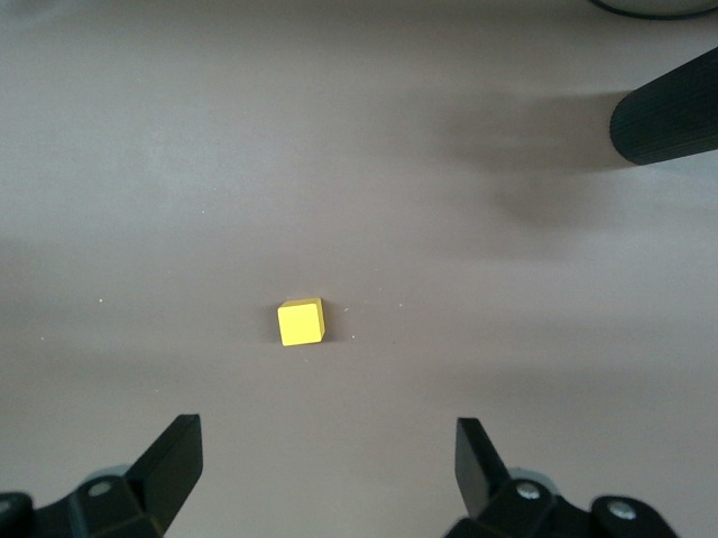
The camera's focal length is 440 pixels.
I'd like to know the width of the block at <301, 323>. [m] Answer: roughly 0.058m
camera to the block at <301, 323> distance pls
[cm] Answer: roughly 53.7cm
